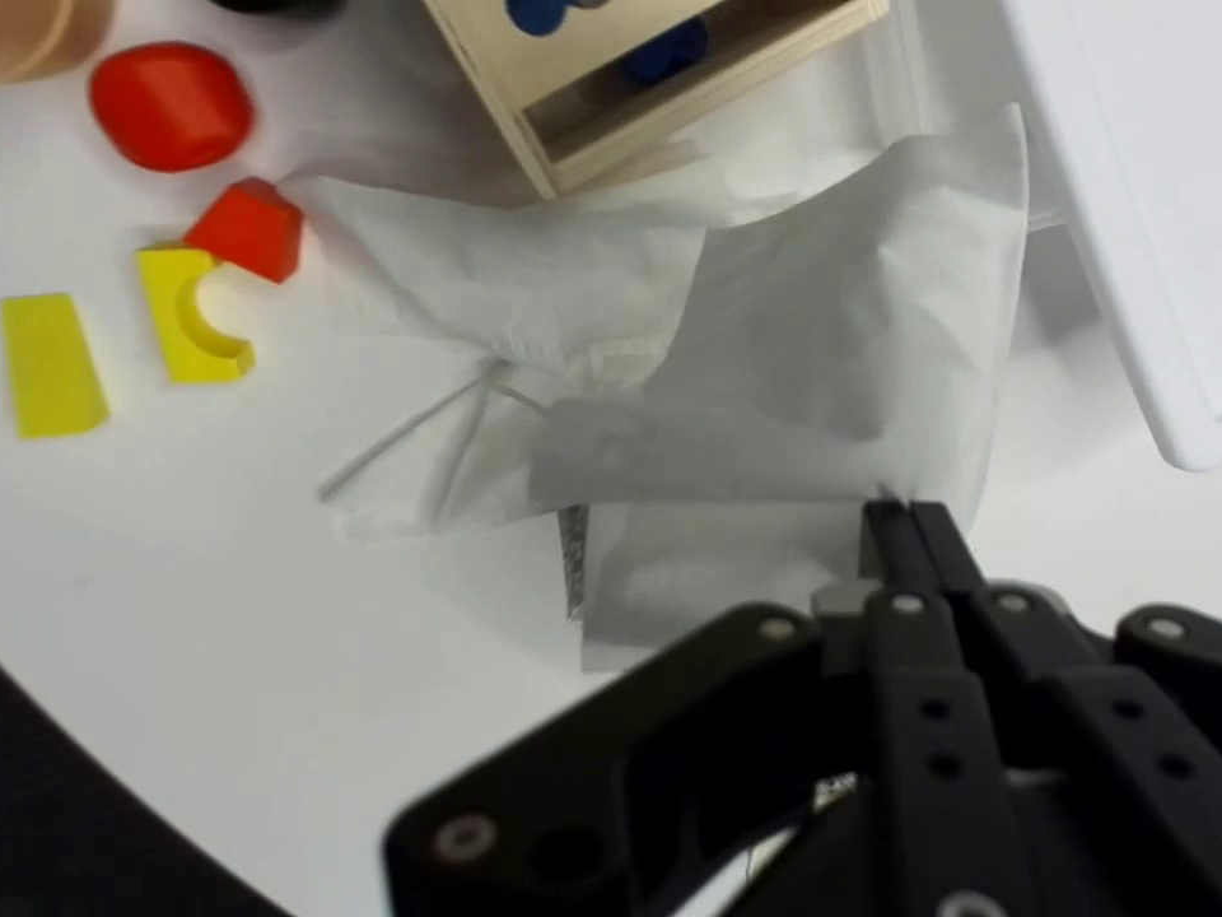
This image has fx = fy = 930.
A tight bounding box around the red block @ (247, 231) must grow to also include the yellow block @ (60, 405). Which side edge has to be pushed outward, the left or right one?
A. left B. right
A. left
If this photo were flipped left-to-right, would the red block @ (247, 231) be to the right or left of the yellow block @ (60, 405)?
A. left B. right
A. left
